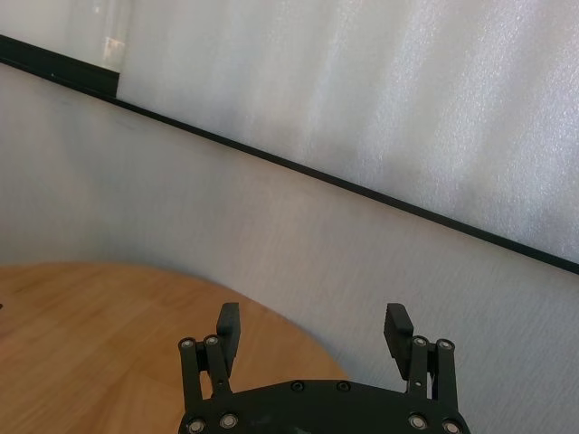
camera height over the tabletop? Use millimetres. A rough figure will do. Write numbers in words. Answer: Three hundred three millimetres
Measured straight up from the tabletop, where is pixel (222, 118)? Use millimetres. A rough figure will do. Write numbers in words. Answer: Two hundred seventy-seven millimetres
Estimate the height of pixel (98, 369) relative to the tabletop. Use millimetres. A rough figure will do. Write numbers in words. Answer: Zero millimetres
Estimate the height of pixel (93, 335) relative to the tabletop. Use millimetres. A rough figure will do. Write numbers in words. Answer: Zero millimetres
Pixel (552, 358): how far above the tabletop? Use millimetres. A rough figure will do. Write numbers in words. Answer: One hundred twenty-three millimetres
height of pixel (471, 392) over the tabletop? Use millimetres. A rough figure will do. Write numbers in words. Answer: Twenty-nine millimetres
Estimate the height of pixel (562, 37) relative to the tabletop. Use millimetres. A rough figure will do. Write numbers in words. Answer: Four hundred seventy-four millimetres
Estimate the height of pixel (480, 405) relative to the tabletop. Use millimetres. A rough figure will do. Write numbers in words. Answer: Sixteen millimetres
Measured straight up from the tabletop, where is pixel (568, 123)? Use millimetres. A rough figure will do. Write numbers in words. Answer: Three hundred ninety-one millimetres
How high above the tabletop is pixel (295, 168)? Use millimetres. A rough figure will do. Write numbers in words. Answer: Two hundred forty-one millimetres
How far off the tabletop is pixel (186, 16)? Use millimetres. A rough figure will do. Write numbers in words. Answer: Four hundred thirteen millimetres
